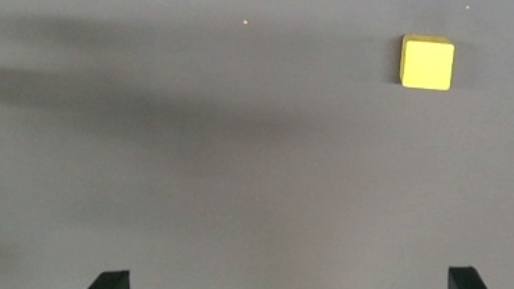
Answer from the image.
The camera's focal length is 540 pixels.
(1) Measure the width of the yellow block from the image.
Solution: 5.1 cm
